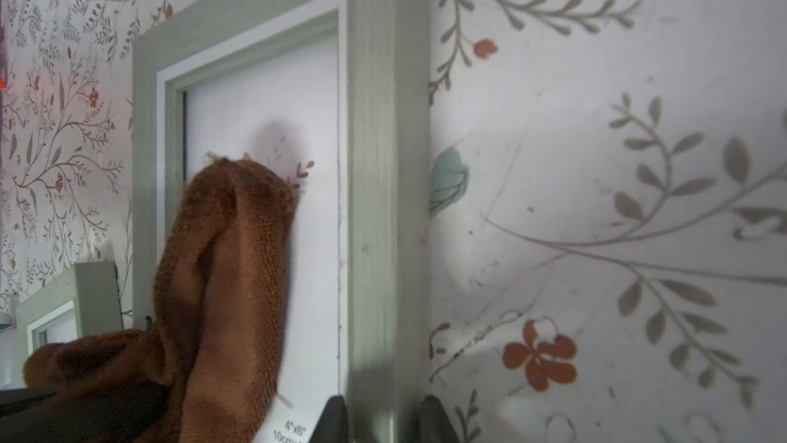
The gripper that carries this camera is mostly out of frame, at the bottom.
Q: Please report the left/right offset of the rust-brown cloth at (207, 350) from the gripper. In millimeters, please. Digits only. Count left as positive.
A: 68
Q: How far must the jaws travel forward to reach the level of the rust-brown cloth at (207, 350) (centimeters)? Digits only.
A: 3.3
